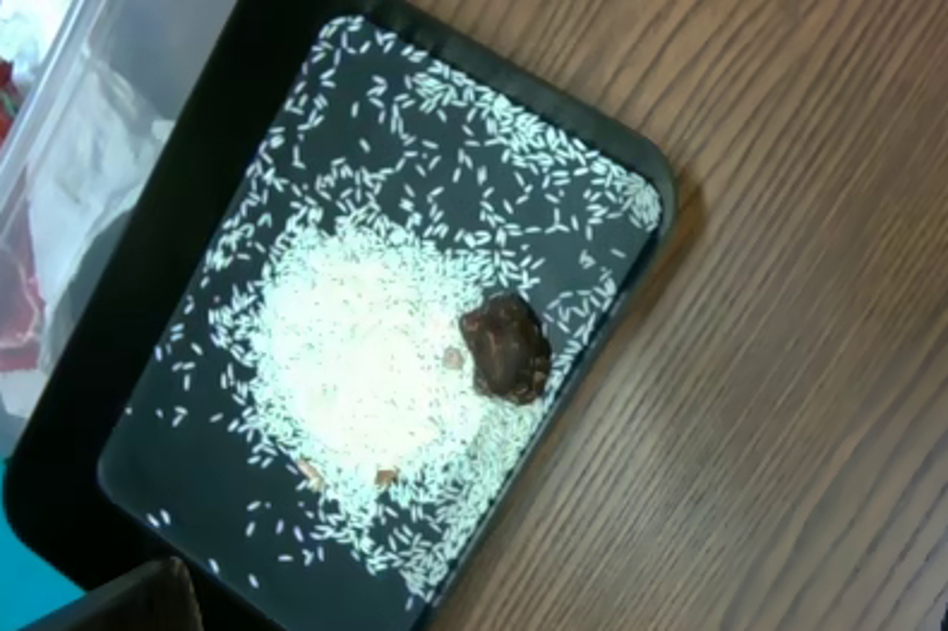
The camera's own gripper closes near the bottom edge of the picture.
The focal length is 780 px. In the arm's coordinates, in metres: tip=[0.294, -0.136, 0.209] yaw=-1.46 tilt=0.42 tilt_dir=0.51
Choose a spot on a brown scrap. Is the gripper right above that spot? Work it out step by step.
Brown scrap: pixel (505, 346)
Going straight down, the gripper lands at: (664, 382)
Offset right in the image ≈ -0.060 m
Offset up in the image ≈ 0.015 m
Image right, in the arm's axes = (cos(yaw), sin(yaw)) = (cos(-1.46), sin(-1.46)) = (0.111, -0.994)
Image up, in the arm's axes = (-sin(yaw), cos(yaw)) = (0.994, 0.111)
Move = offset right × image right + offset up × image up = -0.060 × (0.111, -0.994) + 0.015 × (0.994, 0.111) = (0.008, 0.061) m
New position = tip + move = (0.294, -0.136) + (0.008, 0.061) = (0.302, -0.075) m
Length of the move = √(0.008² + 0.061²) = 0.062 m
Lined up (within 0.02 m)? 0.062 ≥ 0.02, so no
